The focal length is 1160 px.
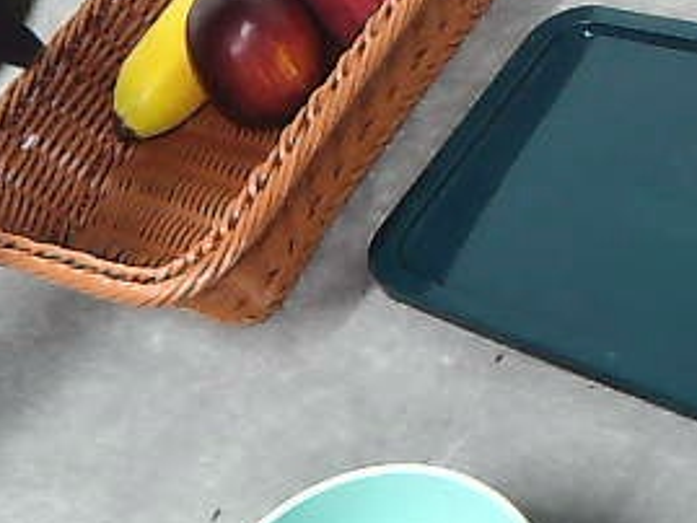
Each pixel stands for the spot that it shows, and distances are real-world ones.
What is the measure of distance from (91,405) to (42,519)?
54 mm

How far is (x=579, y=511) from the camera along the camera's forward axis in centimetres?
37.2

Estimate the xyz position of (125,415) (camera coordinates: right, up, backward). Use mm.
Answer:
(-93, -65, -498)

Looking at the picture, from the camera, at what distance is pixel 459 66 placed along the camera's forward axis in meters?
0.54

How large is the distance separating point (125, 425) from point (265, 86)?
6.12 inches

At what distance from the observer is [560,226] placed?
448 millimetres

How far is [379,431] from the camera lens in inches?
16.99

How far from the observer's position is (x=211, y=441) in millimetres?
468

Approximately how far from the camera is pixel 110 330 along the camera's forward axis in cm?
53.9

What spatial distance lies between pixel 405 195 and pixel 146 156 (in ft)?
0.50

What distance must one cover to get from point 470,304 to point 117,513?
6.38 inches

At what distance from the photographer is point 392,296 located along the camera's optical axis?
468 millimetres

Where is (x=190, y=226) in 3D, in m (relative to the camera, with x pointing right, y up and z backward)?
(-0.070, 0.015, -0.539)

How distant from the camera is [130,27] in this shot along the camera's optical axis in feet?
1.98

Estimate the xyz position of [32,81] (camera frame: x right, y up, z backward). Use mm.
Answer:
(-145, 82, -572)

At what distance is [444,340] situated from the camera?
445mm

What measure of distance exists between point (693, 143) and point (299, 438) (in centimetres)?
18.9

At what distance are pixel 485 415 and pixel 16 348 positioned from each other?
0.25 metres
